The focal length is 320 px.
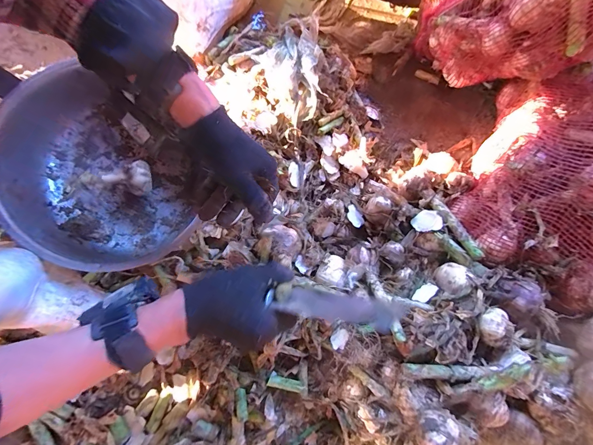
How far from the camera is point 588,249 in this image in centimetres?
37.8

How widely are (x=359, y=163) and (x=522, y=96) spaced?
27.8 centimetres

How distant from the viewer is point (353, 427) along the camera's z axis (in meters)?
0.39

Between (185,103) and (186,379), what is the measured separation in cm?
35.3

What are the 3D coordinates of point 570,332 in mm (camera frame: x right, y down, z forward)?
(347, 139, 399)

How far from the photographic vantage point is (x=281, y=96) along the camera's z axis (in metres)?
0.52

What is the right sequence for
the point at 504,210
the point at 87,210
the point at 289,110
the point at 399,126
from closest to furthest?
1. the point at 504,210
2. the point at 87,210
3. the point at 289,110
4. the point at 399,126

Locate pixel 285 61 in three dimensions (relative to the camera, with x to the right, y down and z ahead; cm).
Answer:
(-1.7, -26.4, 51.8)

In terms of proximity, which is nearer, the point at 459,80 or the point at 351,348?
the point at 351,348

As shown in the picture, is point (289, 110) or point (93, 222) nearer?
point (93, 222)

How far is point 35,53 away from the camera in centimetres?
59.8

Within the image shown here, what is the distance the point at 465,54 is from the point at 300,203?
35.4 centimetres

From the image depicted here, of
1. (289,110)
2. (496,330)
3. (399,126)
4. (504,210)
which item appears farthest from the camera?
(399,126)

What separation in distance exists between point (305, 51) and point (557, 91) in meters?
0.38

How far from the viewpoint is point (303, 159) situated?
53.8 cm

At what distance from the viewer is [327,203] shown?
49.0 centimetres

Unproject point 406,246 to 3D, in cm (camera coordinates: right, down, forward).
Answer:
(16.3, 3.5, 47.0)

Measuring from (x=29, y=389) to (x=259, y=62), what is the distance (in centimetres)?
52.2

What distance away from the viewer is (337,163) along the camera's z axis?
0.54 meters

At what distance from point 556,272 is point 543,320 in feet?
0.20

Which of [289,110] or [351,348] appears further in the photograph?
[289,110]

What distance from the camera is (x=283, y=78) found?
0.52m

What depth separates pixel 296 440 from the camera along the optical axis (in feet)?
1.40
